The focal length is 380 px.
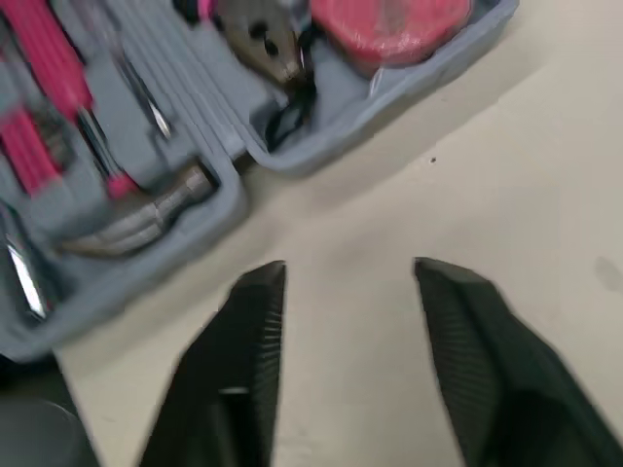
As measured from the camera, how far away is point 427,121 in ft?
0.513

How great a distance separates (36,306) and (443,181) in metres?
0.173

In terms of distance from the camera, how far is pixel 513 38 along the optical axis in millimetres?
157

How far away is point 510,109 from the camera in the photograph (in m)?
0.152

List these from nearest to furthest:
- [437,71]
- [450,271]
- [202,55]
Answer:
[450,271] → [437,71] → [202,55]

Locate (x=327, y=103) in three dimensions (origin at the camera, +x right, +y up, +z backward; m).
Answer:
(0.005, 0.055, -0.160)

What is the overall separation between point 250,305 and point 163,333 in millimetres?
106

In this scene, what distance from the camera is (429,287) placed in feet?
0.289

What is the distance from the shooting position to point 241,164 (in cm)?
15.8

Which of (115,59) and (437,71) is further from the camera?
(115,59)

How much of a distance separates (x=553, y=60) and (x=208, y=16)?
0.482ft

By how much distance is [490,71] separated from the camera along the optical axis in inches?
6.13

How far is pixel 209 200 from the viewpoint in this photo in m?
0.152

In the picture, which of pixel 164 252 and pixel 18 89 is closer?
pixel 164 252

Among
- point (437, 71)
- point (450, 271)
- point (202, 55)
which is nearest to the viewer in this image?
point (450, 271)

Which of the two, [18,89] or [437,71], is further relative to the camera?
[18,89]

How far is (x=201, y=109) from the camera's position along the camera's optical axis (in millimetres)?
165

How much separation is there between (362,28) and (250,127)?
0.058m

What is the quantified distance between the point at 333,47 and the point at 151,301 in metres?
0.133

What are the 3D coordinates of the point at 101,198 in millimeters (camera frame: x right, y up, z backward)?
(-92, 16, -163)

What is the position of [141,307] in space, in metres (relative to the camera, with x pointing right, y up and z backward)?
(-0.074, -0.031, -0.163)

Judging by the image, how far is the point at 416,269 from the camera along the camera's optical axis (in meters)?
0.097

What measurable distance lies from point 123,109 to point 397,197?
0.125m
